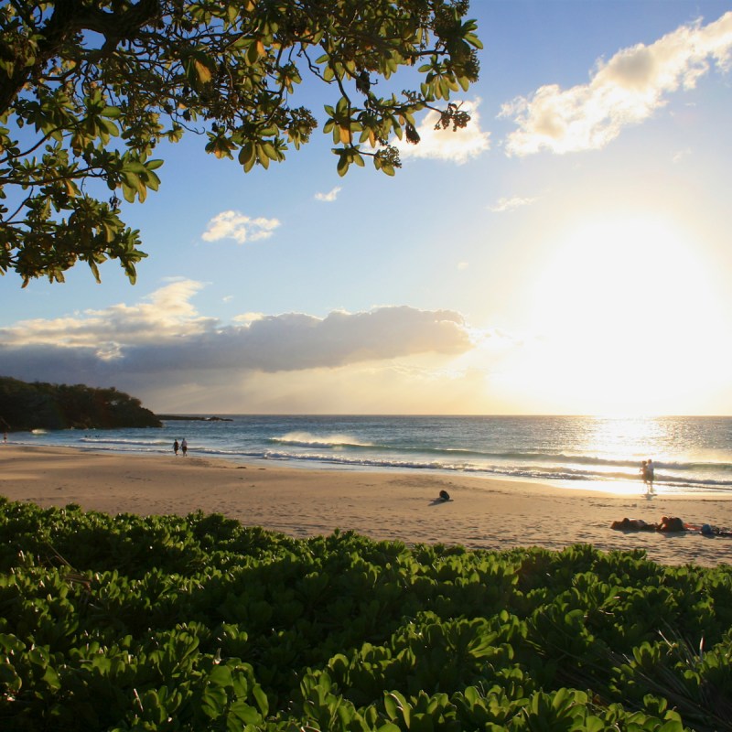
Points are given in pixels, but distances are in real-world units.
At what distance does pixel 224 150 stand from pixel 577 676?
4112 mm

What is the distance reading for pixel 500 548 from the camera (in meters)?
10.3

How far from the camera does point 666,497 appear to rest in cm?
2056

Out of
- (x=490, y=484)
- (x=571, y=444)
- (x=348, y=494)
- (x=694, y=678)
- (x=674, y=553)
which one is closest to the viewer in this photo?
(x=694, y=678)

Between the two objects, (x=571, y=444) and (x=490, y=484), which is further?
(x=571, y=444)

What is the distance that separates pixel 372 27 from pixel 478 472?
28.5 metres

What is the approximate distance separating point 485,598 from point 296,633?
1.03 m

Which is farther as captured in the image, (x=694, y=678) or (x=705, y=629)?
(x=705, y=629)

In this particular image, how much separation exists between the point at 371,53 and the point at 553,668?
383 cm

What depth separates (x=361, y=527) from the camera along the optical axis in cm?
1217

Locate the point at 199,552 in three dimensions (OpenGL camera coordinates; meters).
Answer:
(-1.24, -1.39, -4.18)

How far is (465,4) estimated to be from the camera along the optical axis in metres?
3.49

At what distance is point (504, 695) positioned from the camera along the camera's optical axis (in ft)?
5.52

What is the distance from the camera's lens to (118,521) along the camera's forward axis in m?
5.09

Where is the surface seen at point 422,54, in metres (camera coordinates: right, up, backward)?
(0.37, 2.06, -3.69)

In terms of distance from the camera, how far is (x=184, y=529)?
4.78m

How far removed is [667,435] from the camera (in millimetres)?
78750

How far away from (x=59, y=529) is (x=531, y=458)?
39671 millimetres

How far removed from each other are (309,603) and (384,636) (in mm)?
533

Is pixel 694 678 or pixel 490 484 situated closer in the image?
pixel 694 678

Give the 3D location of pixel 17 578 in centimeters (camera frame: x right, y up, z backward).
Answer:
(-188, -115, -302)

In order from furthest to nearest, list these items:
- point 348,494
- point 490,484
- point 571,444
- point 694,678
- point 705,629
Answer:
1. point 571,444
2. point 490,484
3. point 348,494
4. point 705,629
5. point 694,678

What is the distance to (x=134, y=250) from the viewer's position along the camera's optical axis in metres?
4.05
